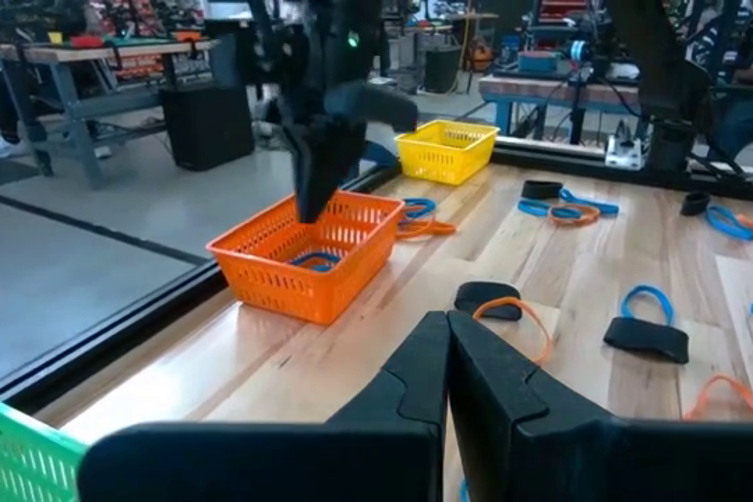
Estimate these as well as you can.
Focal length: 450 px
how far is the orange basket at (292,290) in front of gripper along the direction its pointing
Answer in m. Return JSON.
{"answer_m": 0.213}
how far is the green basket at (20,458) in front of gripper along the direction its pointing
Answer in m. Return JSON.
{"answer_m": 0.066}
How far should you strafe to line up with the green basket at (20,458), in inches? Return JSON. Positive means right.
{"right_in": -7.5}
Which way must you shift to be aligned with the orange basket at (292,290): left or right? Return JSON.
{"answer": "left"}
